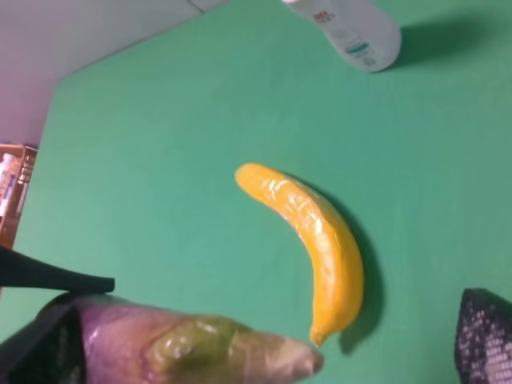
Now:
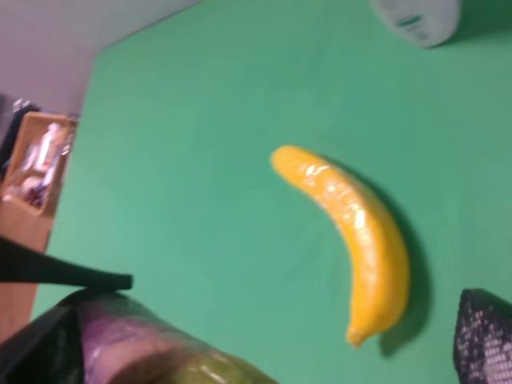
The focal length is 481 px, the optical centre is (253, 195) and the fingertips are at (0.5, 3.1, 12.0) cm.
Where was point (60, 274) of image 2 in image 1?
[51, 278]
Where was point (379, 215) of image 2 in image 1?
[335, 223]
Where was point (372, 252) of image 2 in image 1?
[330, 256]
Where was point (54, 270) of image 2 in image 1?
[46, 273]
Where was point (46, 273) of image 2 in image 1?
[38, 277]
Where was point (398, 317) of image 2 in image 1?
[354, 315]
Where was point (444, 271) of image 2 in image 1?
[394, 272]
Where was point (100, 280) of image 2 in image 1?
[88, 282]
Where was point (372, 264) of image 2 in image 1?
[331, 267]
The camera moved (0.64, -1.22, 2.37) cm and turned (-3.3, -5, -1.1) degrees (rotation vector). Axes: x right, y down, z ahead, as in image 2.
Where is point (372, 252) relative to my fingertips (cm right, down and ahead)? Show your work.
Match in image 1: (330, 256)
Lens distortion: small
With the camera's turn undone = (330, 256) rotated by (3.3, 5, 1.1) degrees = (372, 231)
Shift in y = 231 - 252 = -21 px
Pixels from centre = 231 - 195 = 36 px
Depth = (focal length * move down - pixels from centre * move ahead) / shift = (481 * (-1.22) - 36 * 2.37) / (-21) = (-586.82 - 85.32) / (-21) = -672.14 / (-21) = 32.0 cm
Right of the camera = (x - centre x) * depth / focal length = (372 - 253) * 32.0 / 481 = 7.9 cm
Down from the camera = (y - centre y) * depth / focal length = (252 - 195) * 32.0 / 481 = 3.8 cm
Offset = (right, down, depth) - fingertips = (7.9, 3.8, 32.0) - (0.5, 3.1, 12.0) = (7.4, 0.7, 20.0) cm
Between the fingers? no
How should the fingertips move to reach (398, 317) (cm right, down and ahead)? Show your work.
Match in image 1: (354, 315)
Lens distortion: small
With the camera's turn undone = (354, 315) rotated by (3.3, 5, 1.1) degrees = (395, 291)
Shift in y = 291 - 317 = -26 px
Pixels from centre = 291 - 195 = 96 px
Depth = (focal length * move down - pixels from centre * move ahead) / shift = (481 * (-1.22) - 96 * 2.37) / (-26) = (-586.82 - 227.52) / (-26) = -814.34 / (-26) = 31.3 cm
Right of the camera ≈ 9.3 cm
Down from the camera ≈ 7.8 cm
Offset = (right, down, depth) - fingertips = (9.3, 7.8, 31.3) - (0.5, 3.1, 12.0) = (8.8, 4.7, 19.3) cm
Between the fingers? no
